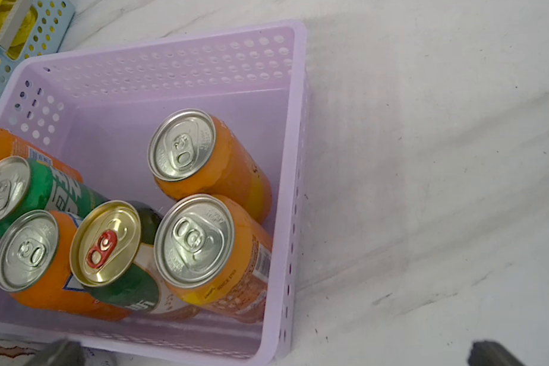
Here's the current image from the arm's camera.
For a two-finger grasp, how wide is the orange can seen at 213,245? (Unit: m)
Best guess: 0.073 metres.
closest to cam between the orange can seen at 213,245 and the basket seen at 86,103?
It's the orange can.
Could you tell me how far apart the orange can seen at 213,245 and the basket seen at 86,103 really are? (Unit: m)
~0.339 metres
